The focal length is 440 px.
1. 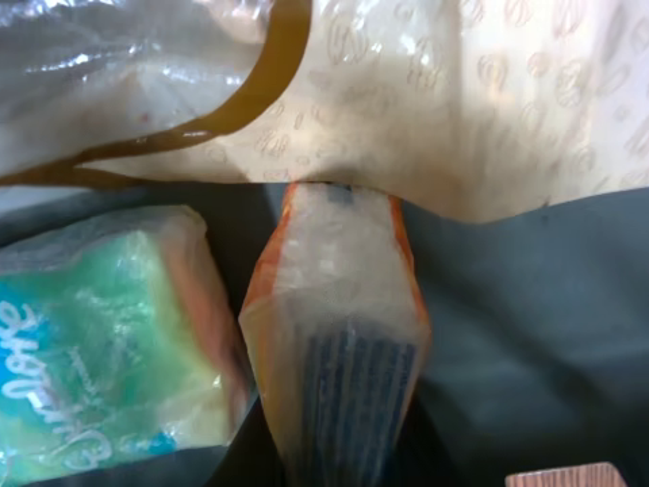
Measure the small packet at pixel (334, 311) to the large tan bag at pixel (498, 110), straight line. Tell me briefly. My estimate is 4.5 cm.
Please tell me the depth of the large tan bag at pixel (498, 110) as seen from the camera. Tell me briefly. Roughly 7.6 cm.
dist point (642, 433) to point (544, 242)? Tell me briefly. I'd say 5.6 cm.
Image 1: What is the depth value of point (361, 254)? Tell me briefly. Depth: 7.3 cm.
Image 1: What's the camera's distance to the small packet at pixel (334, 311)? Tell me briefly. 6.3 cm from the camera.
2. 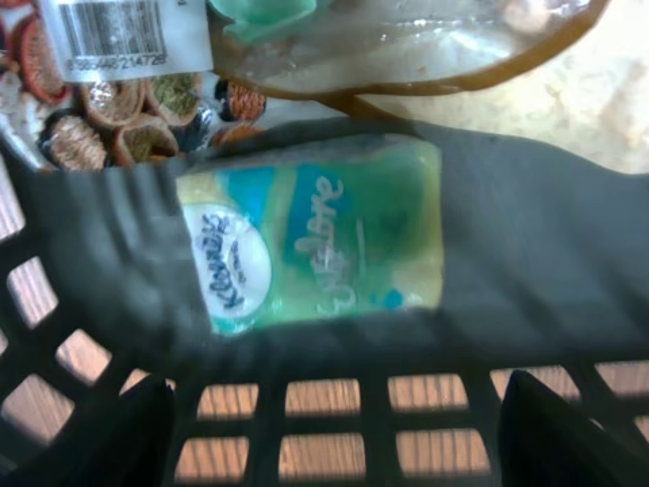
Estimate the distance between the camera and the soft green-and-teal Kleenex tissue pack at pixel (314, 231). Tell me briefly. Depth: 12.3 cm.
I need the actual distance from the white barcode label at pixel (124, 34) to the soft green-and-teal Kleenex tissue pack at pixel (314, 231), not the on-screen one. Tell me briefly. Somewhere around 6.7 cm.
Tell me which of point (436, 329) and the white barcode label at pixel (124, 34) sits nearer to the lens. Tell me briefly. The white barcode label at pixel (124, 34) is closer.
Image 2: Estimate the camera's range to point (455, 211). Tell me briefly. About 15.2 cm from the camera.
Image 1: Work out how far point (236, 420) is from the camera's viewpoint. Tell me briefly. I'd say 9.5 cm.
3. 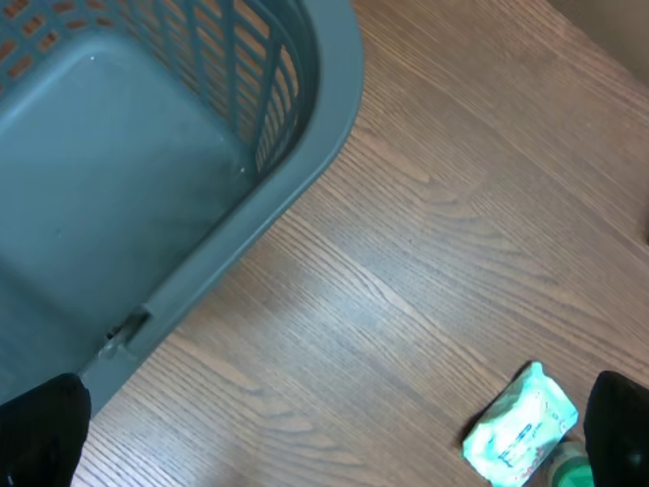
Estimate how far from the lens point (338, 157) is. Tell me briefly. 46.8 cm from the camera.
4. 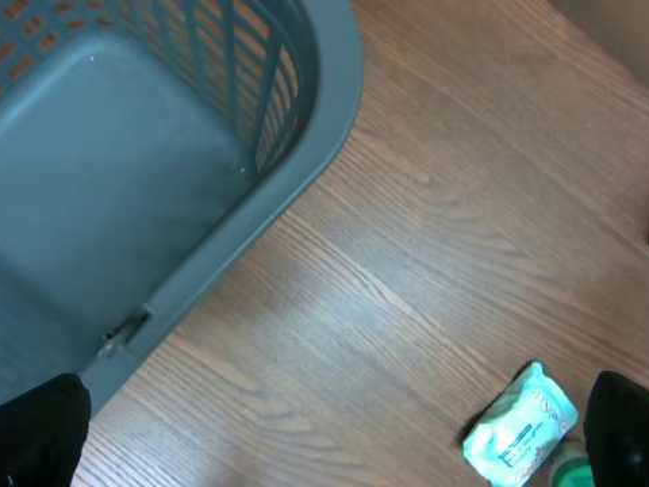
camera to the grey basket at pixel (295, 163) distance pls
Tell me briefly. 18.2 cm.
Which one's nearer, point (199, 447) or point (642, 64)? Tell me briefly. The closer one is point (199, 447).
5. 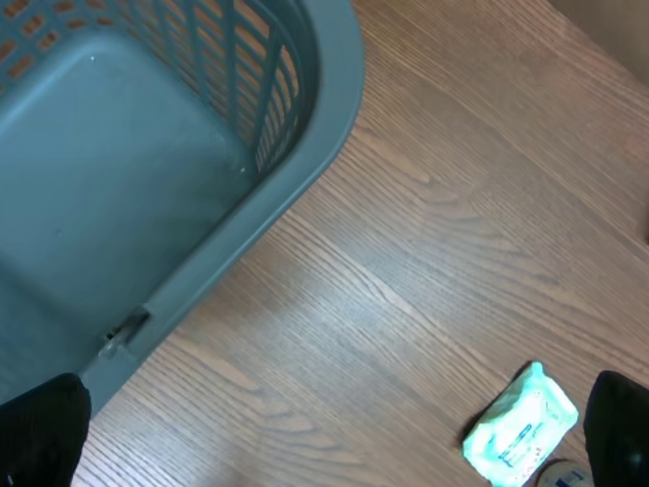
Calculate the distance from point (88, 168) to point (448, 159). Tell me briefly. Around 37.2 cm.
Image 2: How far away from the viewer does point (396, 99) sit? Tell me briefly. The camera is 13.2 cm from point (396, 99).
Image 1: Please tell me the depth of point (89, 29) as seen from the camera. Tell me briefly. Roughly 6.8 cm from the viewpoint.
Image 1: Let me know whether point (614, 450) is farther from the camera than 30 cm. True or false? False
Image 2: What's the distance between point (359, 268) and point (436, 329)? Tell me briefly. Approximately 5.7 cm.
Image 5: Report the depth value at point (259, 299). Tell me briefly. Roughly 45.0 cm.
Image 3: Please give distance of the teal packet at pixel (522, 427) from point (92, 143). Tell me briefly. Just about 51.9 cm.
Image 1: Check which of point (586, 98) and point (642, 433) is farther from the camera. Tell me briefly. Point (642, 433), by depth.
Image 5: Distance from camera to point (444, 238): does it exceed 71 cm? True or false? False
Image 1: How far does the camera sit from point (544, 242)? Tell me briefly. It's about 10.3 cm away.
